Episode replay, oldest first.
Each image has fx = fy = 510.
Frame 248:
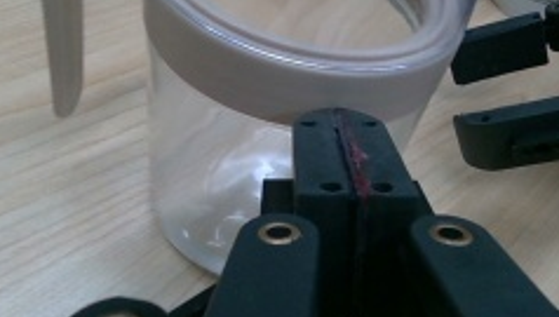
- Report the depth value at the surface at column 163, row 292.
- 161 millimetres
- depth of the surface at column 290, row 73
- 104 millimetres
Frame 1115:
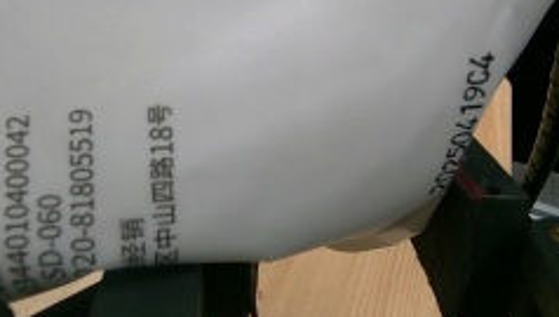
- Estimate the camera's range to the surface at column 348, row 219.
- 69 millimetres
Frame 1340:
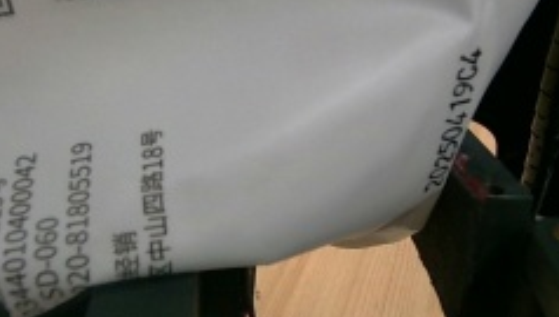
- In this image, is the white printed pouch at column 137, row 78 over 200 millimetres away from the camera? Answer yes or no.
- no
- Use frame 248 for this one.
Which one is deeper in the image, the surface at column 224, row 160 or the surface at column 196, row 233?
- the surface at column 196, row 233
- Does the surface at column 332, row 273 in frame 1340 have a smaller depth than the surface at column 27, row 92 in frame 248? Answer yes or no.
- no
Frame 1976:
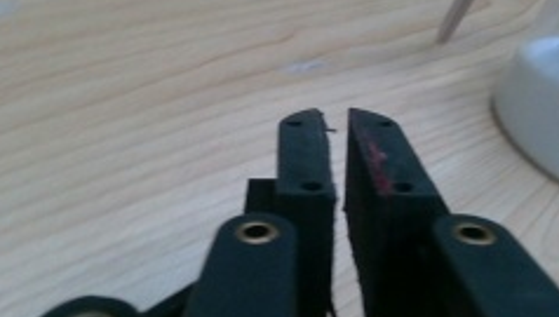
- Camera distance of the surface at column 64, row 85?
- 177 millimetres
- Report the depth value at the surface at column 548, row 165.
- 186 millimetres
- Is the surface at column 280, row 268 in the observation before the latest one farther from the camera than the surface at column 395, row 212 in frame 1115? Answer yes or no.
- yes
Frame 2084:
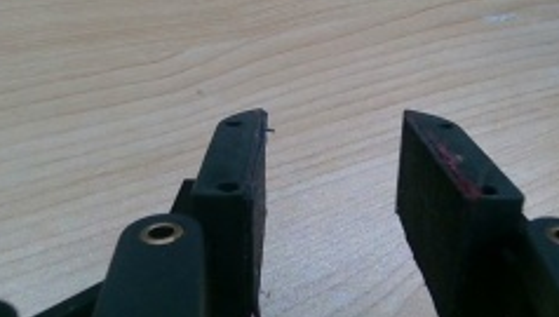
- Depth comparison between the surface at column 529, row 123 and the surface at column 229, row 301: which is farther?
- the surface at column 529, row 123
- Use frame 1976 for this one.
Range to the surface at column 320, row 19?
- 233 millimetres
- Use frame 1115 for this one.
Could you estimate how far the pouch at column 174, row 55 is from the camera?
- 58 millimetres
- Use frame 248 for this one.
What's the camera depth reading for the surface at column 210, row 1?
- 104 millimetres
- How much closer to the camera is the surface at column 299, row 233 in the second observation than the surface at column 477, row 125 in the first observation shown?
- 103 millimetres
